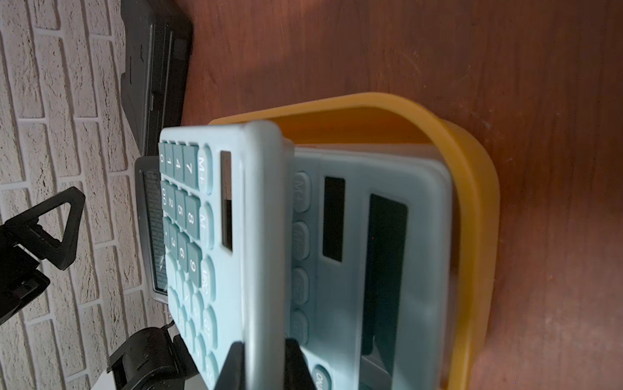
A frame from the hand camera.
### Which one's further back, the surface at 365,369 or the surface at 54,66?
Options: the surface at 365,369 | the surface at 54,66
the surface at 54,66

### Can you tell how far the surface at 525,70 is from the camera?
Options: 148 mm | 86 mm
148 mm

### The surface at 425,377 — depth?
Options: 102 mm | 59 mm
102 mm

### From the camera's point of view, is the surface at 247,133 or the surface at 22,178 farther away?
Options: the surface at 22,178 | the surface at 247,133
the surface at 22,178

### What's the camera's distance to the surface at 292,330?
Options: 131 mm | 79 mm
131 mm

